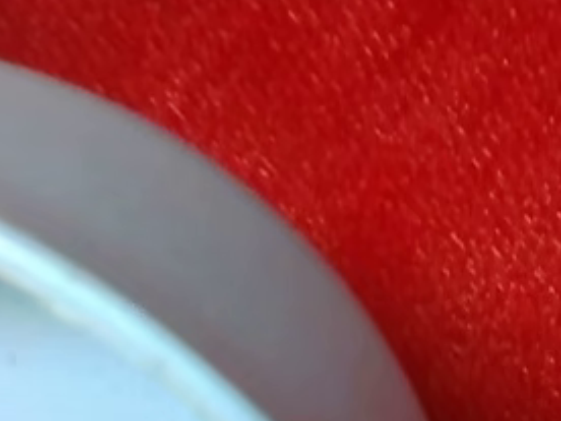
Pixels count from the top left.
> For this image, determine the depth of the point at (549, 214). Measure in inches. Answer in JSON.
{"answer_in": 8.5}
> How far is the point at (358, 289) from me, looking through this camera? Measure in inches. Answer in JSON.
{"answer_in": 8.8}
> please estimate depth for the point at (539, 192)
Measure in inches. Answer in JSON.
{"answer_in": 8.4}
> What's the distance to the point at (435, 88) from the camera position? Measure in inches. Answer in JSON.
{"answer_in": 8.4}
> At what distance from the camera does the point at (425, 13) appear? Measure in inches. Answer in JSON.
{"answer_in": 8.3}
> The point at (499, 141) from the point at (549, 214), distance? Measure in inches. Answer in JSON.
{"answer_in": 0.6}
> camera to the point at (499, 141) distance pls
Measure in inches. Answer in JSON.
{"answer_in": 8.4}
